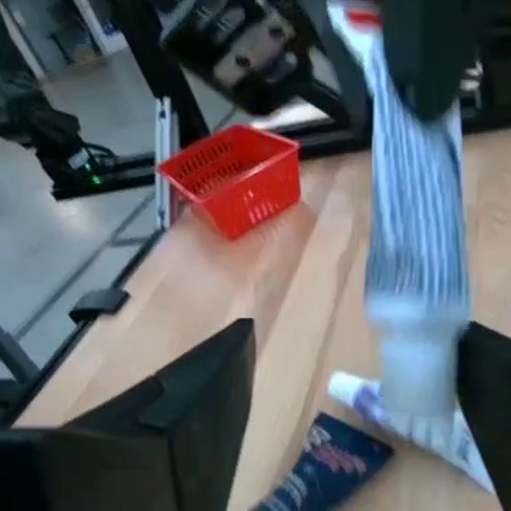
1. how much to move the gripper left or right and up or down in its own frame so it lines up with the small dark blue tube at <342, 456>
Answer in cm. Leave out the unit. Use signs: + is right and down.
(0.7, 11.0)
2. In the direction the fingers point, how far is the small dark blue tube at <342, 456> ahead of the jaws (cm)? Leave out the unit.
7.7
